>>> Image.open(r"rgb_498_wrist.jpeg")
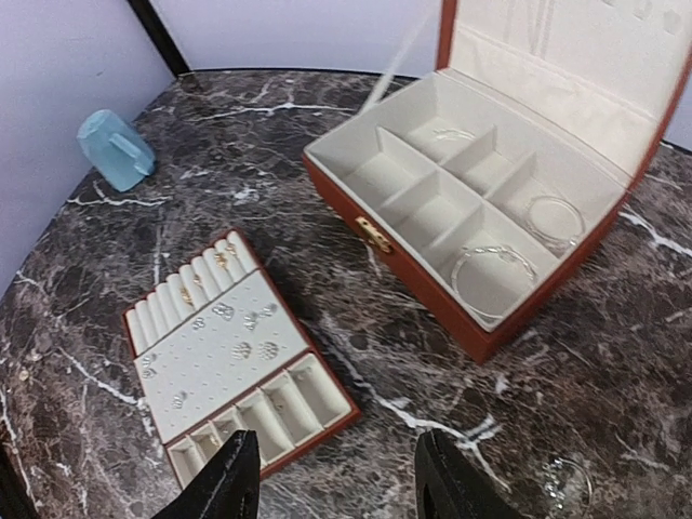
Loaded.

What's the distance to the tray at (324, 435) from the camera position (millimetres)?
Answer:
The tray at (324, 435) sits 234 millimetres from the camera.
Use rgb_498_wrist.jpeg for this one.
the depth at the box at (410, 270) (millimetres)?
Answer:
The distance between the lens and the box at (410, 270) is 258 millimetres.
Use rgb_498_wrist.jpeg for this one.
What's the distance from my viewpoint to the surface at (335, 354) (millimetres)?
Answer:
The z-distance from the camera to the surface at (335, 354) is 286 millimetres.
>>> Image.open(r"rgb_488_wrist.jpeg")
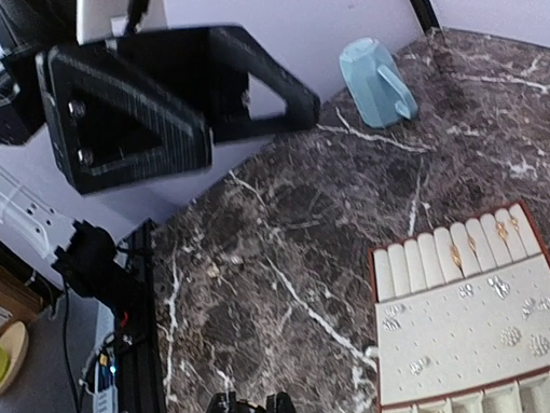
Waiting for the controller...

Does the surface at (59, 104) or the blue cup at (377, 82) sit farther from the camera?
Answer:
Measured from the camera, the farther of the surface at (59, 104) and the blue cup at (377, 82) is the blue cup at (377, 82).
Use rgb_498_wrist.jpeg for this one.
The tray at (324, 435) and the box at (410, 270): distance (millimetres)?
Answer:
The estimated distance from the box at (410, 270) to the tray at (324, 435) is 129 millimetres.
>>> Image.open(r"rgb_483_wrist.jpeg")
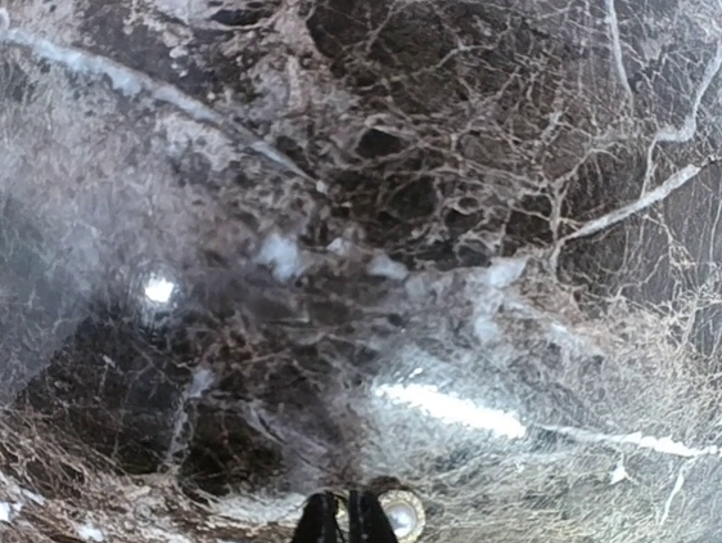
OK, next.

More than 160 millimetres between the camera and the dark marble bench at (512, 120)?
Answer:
Nope
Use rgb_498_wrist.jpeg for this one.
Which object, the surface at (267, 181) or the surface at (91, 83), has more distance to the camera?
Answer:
Comparing the surface at (267, 181) with the surface at (91, 83), the object at greater depth is the surface at (91, 83).
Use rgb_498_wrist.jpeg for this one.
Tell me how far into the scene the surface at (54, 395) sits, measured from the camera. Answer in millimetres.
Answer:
The range from the camera to the surface at (54, 395) is 335 millimetres.
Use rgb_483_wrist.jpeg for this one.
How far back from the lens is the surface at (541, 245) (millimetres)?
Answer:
From the lens, the surface at (541, 245) is about 85 millimetres away.
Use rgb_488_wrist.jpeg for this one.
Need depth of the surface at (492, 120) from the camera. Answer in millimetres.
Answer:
The depth at the surface at (492, 120) is 398 millimetres.
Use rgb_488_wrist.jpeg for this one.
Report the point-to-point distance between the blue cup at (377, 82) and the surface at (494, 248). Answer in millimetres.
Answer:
From the blue cup at (377, 82) to the surface at (494, 248) it is 280 millimetres.
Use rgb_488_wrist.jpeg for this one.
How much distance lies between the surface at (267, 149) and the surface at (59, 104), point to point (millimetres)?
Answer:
The straight-line distance between the surface at (267, 149) and the surface at (59, 104) is 526 millimetres.
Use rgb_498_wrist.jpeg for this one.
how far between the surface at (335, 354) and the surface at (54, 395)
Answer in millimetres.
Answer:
The actual distance between the surface at (335, 354) and the surface at (54, 395) is close to 351 millimetres.
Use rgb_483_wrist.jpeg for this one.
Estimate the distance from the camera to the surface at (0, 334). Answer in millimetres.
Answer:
The camera is separated from the surface at (0, 334) by 75 millimetres.
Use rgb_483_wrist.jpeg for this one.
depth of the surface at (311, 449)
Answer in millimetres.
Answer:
The range from the camera to the surface at (311, 449) is 94 millimetres.
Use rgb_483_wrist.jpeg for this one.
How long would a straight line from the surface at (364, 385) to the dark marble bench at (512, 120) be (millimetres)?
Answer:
Going straight from the surface at (364, 385) to the dark marble bench at (512, 120) covers 60 millimetres.
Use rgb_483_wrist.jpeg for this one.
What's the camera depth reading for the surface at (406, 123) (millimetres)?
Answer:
The surface at (406, 123) has a depth from the camera of 74 millimetres.
